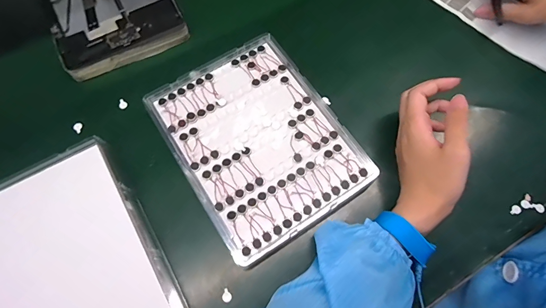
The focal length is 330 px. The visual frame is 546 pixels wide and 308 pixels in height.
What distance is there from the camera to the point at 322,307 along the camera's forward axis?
26.9 centimetres

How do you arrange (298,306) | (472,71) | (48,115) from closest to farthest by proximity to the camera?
(298,306), (472,71), (48,115)

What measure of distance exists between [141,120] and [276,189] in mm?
185

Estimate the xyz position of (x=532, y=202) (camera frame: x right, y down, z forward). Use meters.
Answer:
(0.279, 0.052, 0.356)

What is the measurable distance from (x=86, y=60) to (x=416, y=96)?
38.1 centimetres

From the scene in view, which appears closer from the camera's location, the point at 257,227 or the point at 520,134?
the point at 257,227

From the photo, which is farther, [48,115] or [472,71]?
[48,115]

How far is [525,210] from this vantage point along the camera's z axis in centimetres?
35.5

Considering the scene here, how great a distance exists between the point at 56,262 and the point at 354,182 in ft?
1.183

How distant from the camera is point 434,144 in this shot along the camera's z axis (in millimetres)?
309

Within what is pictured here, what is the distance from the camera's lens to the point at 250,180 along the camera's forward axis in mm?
343

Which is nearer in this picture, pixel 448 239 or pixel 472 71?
pixel 448 239

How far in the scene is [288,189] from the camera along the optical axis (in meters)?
0.340

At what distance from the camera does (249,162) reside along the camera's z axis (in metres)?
0.351

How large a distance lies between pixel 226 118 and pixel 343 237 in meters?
0.177

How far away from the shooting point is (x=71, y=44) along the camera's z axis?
1.342ft

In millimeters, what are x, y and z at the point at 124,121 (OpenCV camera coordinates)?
(-173, -37, 386)

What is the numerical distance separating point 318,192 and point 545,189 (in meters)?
0.248

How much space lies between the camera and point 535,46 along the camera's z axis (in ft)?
1.362

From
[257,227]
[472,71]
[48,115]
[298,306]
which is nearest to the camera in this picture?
[298,306]

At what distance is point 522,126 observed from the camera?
0.387 m

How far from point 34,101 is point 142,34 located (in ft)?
0.633

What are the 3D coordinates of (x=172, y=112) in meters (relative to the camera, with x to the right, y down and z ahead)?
(-0.112, -0.046, 0.369)
